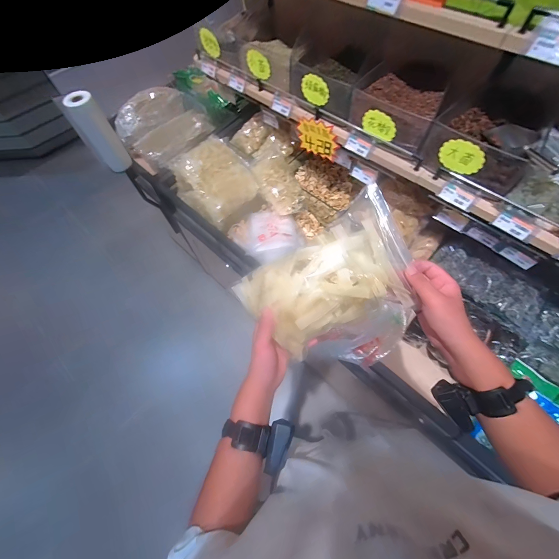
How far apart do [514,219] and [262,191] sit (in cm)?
80.9

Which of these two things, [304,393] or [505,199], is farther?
[304,393]

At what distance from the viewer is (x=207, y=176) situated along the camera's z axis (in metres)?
1.045

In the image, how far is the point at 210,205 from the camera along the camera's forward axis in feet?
3.356

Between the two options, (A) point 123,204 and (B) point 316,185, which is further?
(A) point 123,204

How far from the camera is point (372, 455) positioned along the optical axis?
0.405m

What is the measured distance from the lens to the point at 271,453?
15.53 inches

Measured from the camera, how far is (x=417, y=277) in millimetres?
399

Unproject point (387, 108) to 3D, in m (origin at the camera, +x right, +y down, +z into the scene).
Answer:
(0.306, -0.486, 0.764)

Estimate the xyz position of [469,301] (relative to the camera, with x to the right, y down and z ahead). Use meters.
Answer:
(0.618, 0.071, 0.875)

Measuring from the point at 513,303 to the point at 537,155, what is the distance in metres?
0.444

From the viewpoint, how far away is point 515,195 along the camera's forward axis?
687 millimetres

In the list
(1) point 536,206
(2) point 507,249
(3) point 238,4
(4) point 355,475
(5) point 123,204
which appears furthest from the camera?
(5) point 123,204

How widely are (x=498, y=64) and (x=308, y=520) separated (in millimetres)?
1134

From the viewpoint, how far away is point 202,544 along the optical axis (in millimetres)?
304

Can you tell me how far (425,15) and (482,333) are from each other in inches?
33.13

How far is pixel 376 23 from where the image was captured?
38.06 inches

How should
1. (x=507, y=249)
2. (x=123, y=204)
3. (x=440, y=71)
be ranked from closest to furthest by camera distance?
1. (x=507, y=249)
2. (x=440, y=71)
3. (x=123, y=204)

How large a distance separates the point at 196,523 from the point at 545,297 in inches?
44.97

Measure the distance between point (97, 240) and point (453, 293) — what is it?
237.7 centimetres

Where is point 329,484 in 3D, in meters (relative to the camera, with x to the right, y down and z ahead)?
(0.060, 0.246, 0.322)

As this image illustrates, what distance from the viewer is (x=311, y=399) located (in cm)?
141.6

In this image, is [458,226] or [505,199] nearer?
[505,199]
